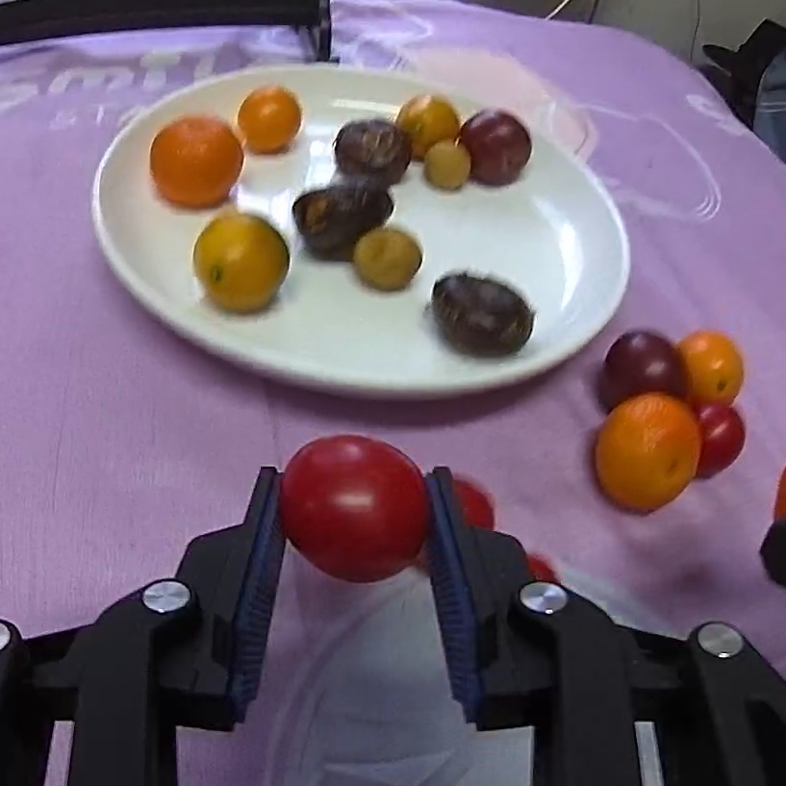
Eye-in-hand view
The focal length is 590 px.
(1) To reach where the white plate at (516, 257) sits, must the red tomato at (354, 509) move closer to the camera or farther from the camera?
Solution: Farther
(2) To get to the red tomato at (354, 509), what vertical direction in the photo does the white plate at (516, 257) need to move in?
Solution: Down
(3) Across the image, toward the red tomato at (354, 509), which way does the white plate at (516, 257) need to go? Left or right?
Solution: Left
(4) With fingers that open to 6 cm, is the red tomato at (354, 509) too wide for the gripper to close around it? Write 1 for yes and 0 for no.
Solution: 0
